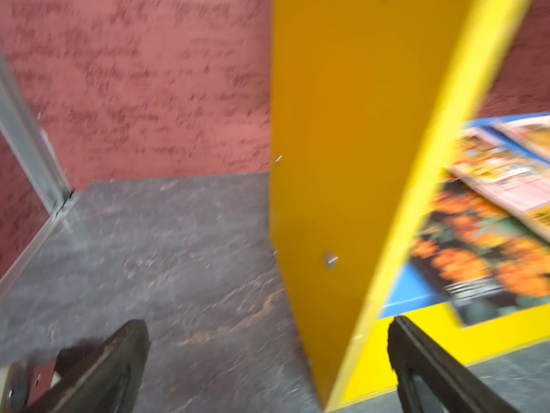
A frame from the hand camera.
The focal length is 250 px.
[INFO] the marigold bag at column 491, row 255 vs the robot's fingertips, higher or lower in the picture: higher
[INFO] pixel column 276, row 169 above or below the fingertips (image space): above
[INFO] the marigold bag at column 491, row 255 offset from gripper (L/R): right 139 mm
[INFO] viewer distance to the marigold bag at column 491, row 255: 154 mm
